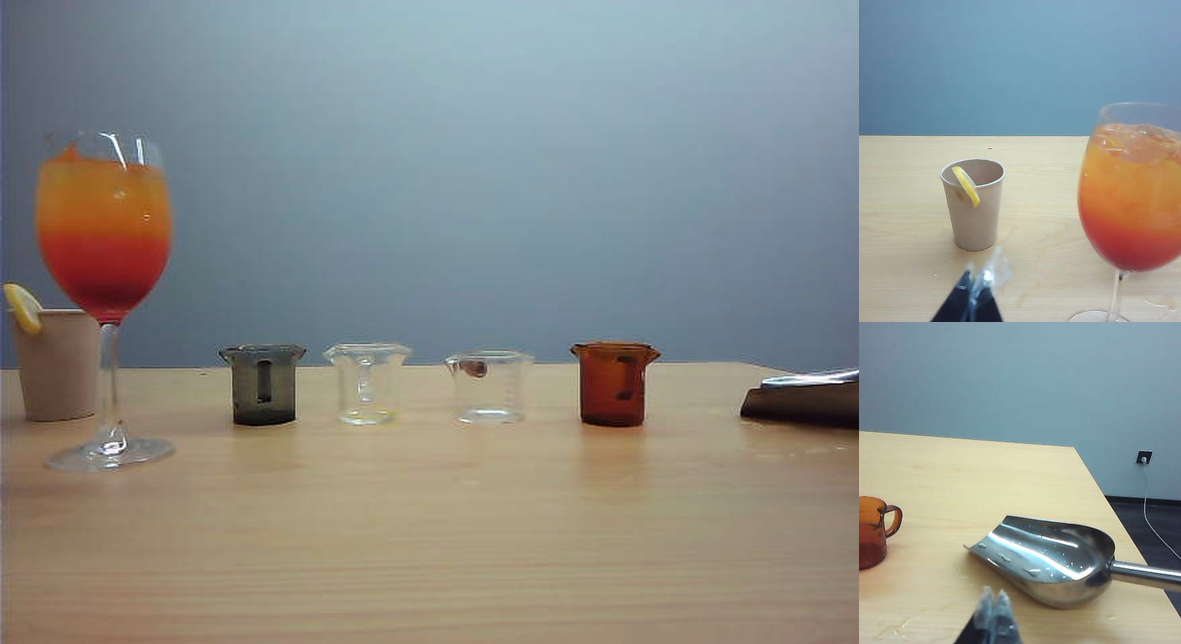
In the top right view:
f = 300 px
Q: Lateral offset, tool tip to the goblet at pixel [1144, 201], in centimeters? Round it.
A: Around 8 cm to the right.
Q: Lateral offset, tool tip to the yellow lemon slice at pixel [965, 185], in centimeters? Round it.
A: 3 cm to the left.
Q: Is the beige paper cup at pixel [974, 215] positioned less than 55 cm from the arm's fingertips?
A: yes
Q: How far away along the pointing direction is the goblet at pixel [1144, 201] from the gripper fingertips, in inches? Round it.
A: It's 3 in.
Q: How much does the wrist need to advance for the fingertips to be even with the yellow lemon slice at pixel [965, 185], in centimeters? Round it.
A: That'd be 19 cm.
